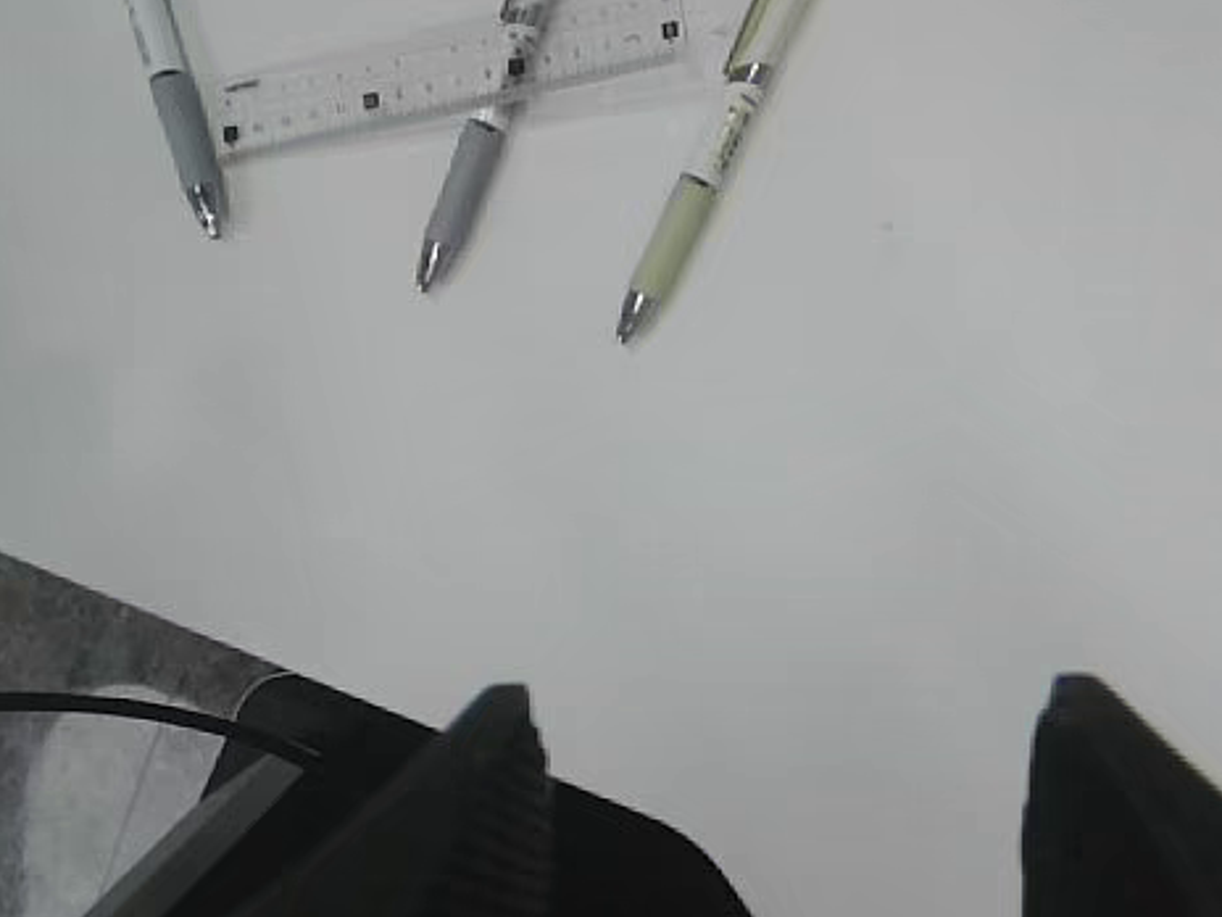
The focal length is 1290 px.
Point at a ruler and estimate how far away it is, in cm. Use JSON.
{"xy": [614, 32], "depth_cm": 40.9}
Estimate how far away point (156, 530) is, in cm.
41.1
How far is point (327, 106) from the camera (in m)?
0.416
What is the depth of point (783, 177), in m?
0.400
